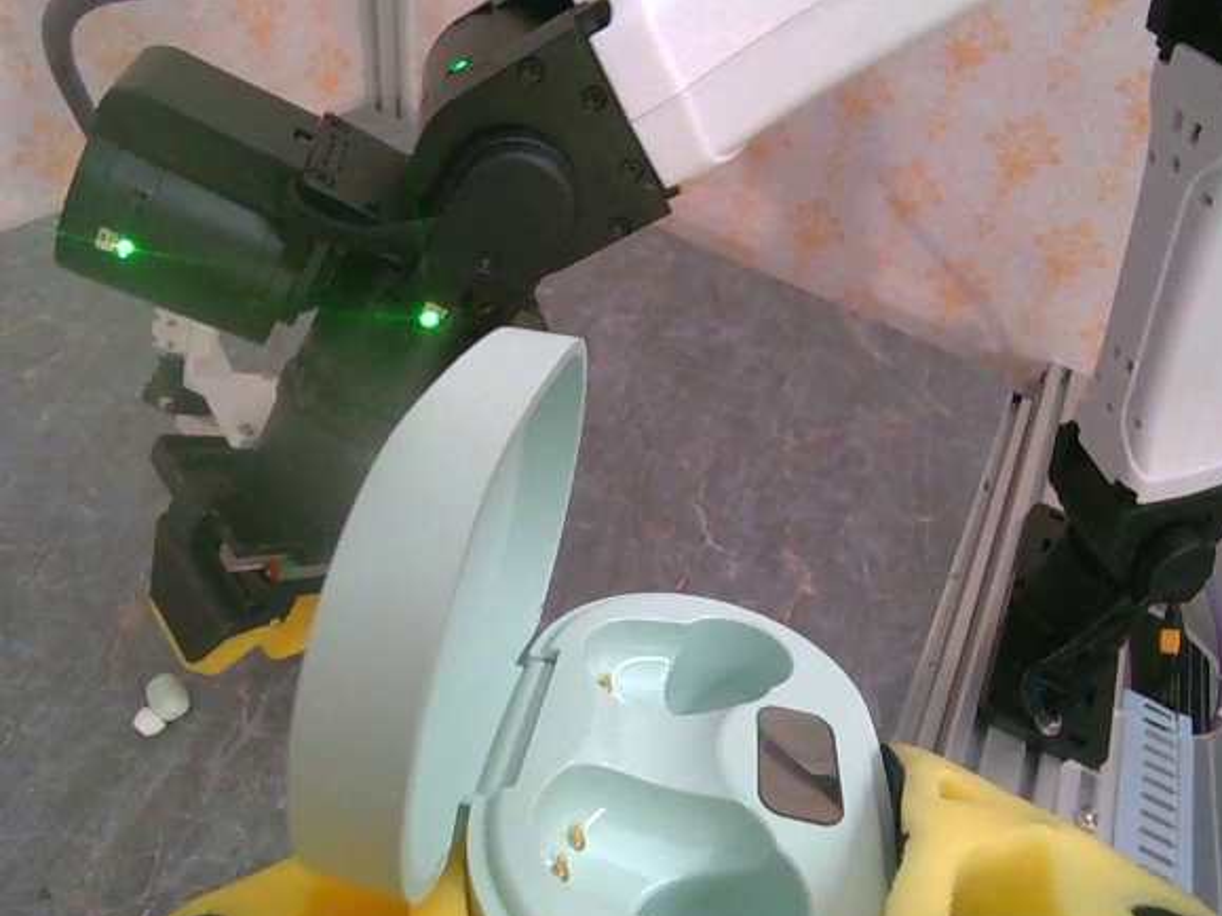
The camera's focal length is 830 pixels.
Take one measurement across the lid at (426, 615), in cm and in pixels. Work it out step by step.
Actual span ≈ 4.9 cm
Endpoints: (339, 878), (522, 330)
Apparent span = sqrt((522 - 339)^2 + (878 - 330)^2) = 578 px
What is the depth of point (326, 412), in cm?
27.9
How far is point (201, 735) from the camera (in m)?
0.369
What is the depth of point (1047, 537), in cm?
56.2
